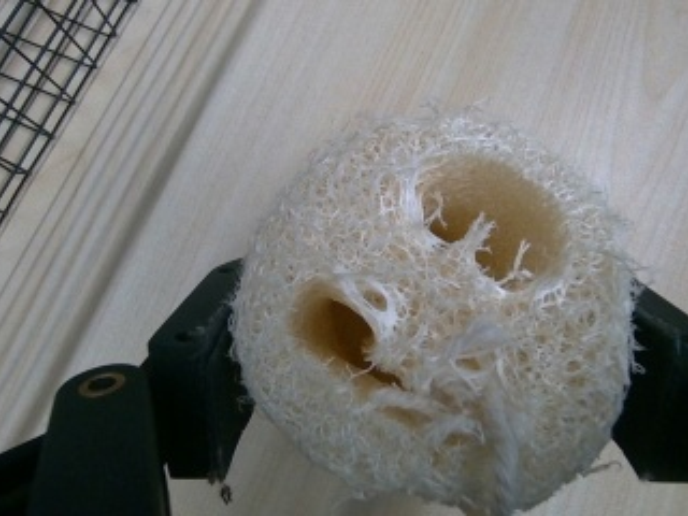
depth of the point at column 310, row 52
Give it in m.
0.160 metres.

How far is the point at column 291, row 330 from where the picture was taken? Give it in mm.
65 millimetres.

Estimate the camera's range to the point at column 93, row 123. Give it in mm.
155 millimetres.

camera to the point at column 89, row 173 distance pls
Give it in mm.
152 millimetres.

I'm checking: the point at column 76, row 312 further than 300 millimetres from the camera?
No.

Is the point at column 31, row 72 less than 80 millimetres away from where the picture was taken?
No.

